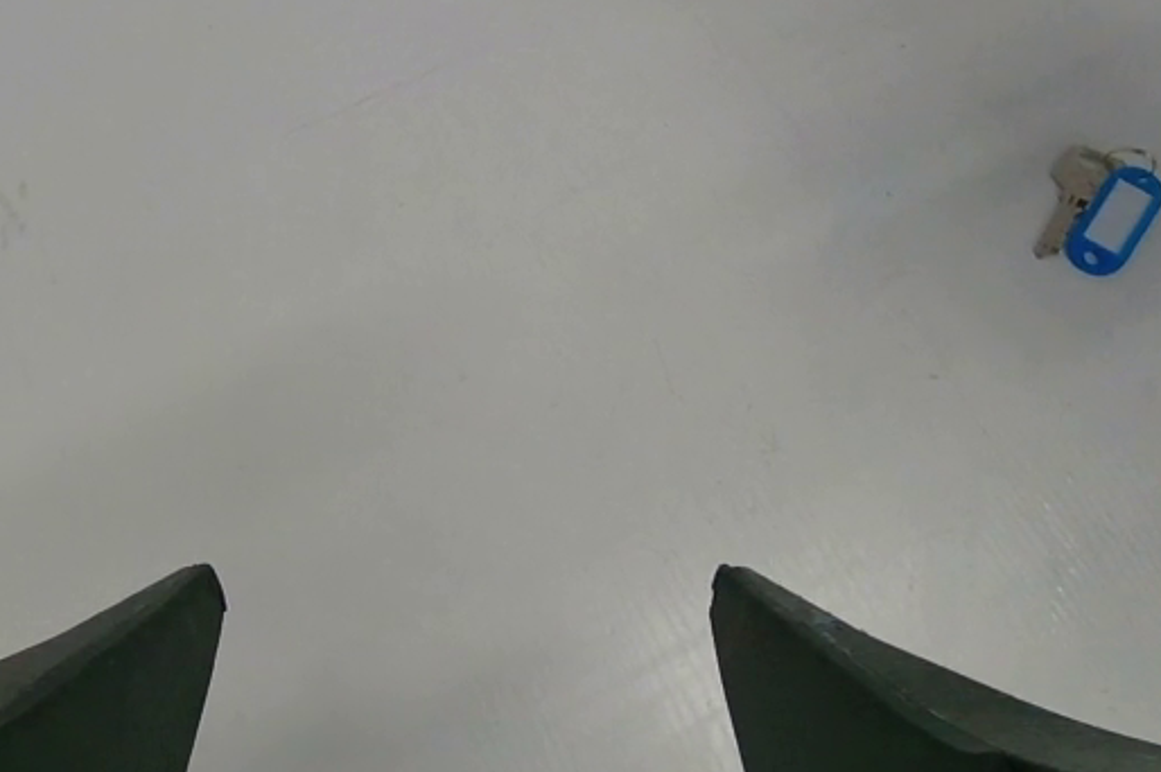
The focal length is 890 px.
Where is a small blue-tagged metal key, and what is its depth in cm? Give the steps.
Pixel: (1103, 240)
Endpoints: (1091, 203), (1142, 237)
Size in pixels = sqrt((1142 - 1091)**2 + (237 - 203)**2) = 61 px
Real size ~ 2.2 cm
Distance = focal length * real size / size in pixels = 890 * 2.2 / 61 = 32.1 cm
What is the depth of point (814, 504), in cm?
32.1
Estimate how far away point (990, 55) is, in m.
0.364
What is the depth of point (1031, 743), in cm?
7.6
